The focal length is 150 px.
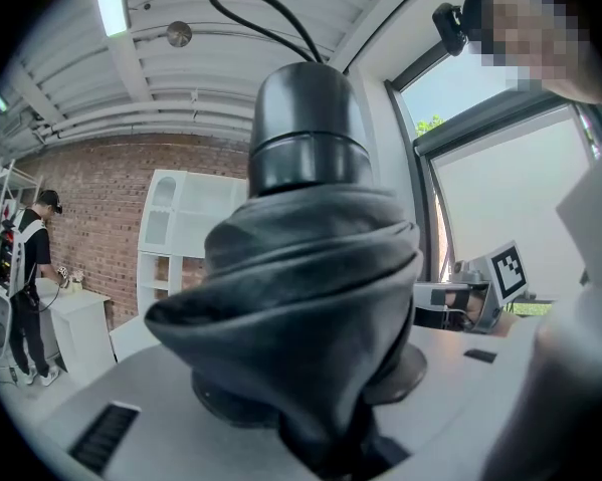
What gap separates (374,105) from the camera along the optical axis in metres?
0.62

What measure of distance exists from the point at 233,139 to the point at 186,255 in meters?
1.34

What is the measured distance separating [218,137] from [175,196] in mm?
941

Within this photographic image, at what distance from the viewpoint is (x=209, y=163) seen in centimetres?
133.0

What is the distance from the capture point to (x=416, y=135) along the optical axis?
667 mm

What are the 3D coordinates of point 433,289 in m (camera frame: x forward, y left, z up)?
(0.143, -0.159, -0.061)

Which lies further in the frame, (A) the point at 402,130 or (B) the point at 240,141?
(B) the point at 240,141

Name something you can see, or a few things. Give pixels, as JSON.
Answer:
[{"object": "umbrella", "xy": [303, 279]}]

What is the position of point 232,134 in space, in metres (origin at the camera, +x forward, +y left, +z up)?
(1.393, 0.764, 1.177)

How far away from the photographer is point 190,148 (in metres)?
1.26

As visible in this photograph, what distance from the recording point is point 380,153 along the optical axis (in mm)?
564

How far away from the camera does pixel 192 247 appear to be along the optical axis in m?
1.15

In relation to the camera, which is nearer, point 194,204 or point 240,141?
point 194,204

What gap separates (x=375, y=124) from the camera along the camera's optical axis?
0.58 metres

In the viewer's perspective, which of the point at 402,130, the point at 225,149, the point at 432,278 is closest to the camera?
the point at 432,278

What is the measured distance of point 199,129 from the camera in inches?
46.02

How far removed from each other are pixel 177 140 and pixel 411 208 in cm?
218.8

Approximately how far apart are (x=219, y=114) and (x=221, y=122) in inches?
3.29
